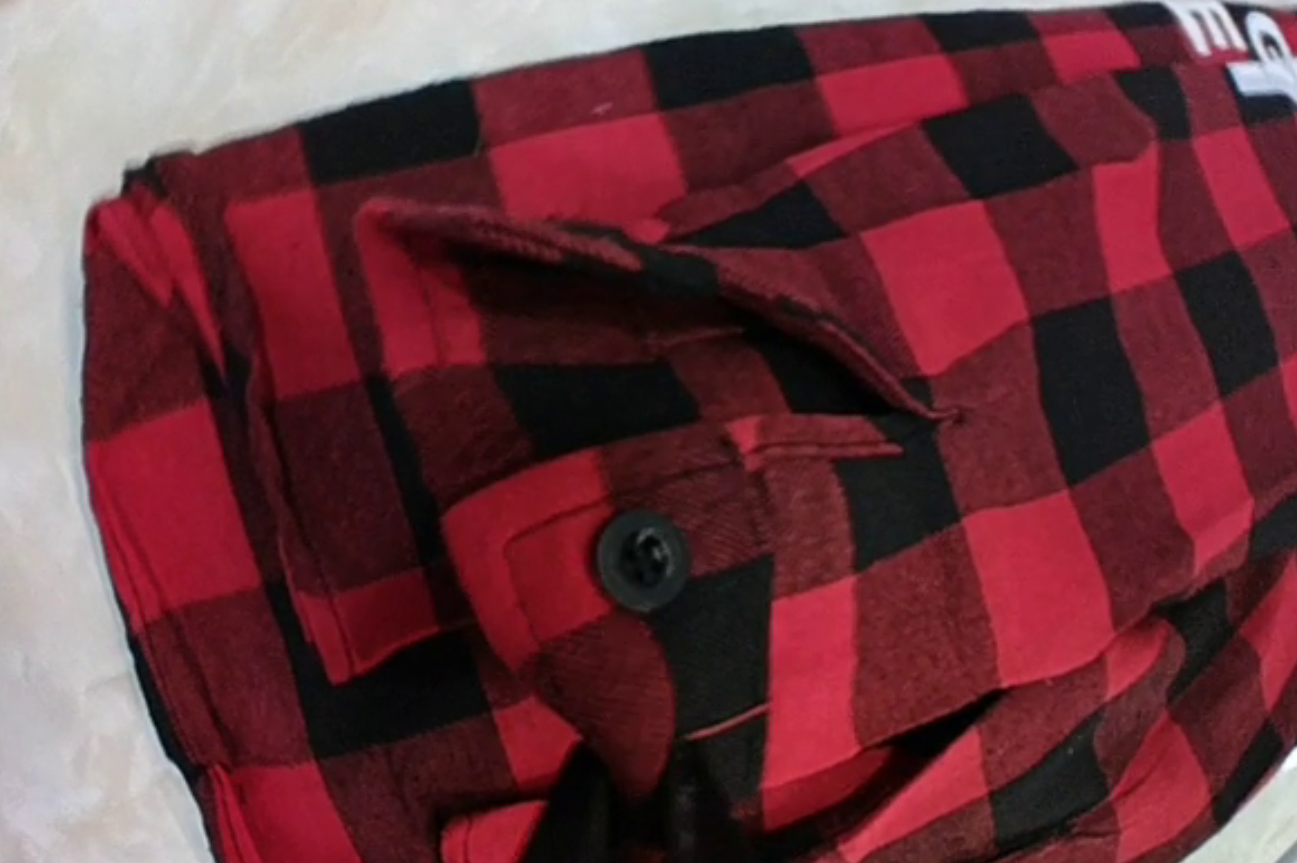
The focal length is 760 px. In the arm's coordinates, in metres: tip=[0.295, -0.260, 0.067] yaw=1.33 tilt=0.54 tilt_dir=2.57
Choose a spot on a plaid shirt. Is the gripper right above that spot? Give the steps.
Plaid shirt: at (949, 314)
Where the gripper would land: (636, 774)
Error right in the picture ≈ 0.076 m
Error up in the picture ≈ 0.071 m
Picture right, in the arm's axes = (cos(yaw), sin(yaw)) = (cos(1.33), sin(1.33)) = (0.238, 0.971)
Picture up, in the arm's axes = (-sin(yaw), cos(yaw)) = (-0.971, 0.238)
Move = error right × picture right + error up × picture up = 0.076 × (0.238, 0.971) + 0.071 × (-0.971, 0.238) = (-0.051, 0.091) m
Target = tip + move = (0.295, -0.260) + (-0.051, 0.091) = (0.244, -0.169) m
Length of the move = √((-0.051)² + 0.091²) = 0.104 m
Lined up (within 0.02 m)? 0.104 ≥ 0.02, so no
